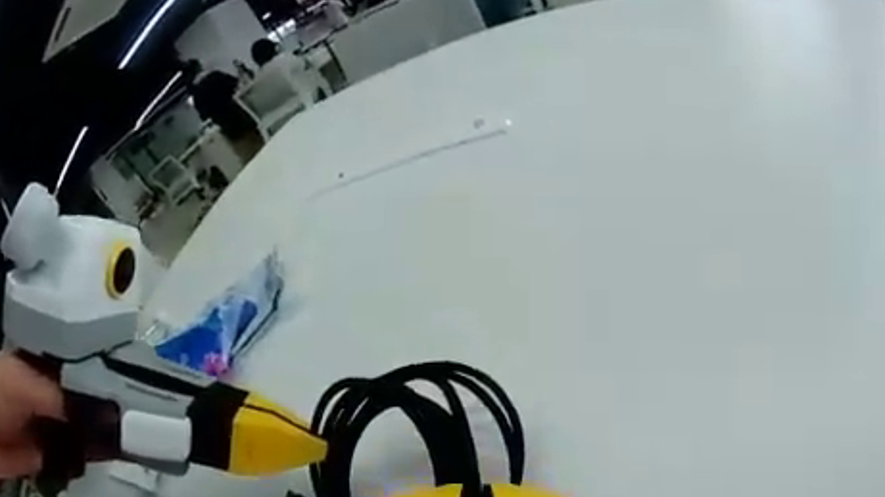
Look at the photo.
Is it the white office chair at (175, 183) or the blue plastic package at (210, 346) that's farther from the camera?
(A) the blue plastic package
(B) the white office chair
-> (B) the white office chair
